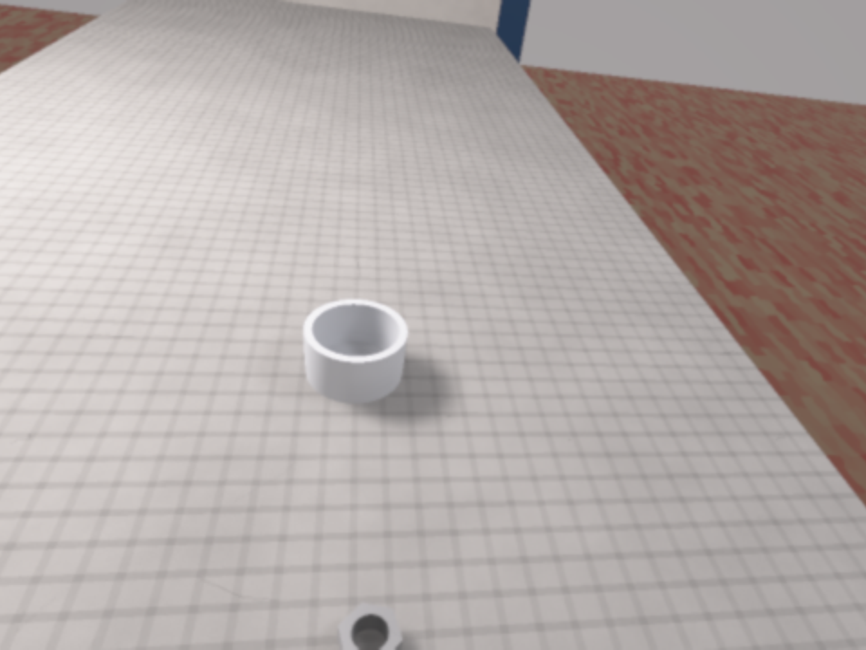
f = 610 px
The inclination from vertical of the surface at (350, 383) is 2 deg.
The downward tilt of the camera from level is 36 deg.
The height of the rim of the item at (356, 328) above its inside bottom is 2.5cm.
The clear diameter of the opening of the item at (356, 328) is 4.4cm.
